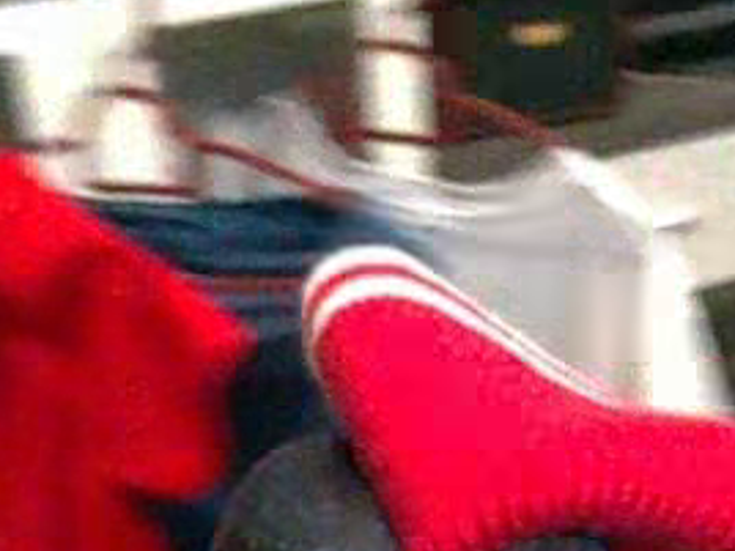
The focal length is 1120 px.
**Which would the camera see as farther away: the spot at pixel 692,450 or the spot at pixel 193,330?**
The spot at pixel 193,330

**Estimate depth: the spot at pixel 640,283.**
55.9cm

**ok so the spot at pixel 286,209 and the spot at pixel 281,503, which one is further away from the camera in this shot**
The spot at pixel 286,209

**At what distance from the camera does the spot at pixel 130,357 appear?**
48.1cm

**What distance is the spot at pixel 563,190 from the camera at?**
58.0cm

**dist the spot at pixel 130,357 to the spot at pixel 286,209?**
13.4cm

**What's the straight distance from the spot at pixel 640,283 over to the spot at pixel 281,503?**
50.3cm

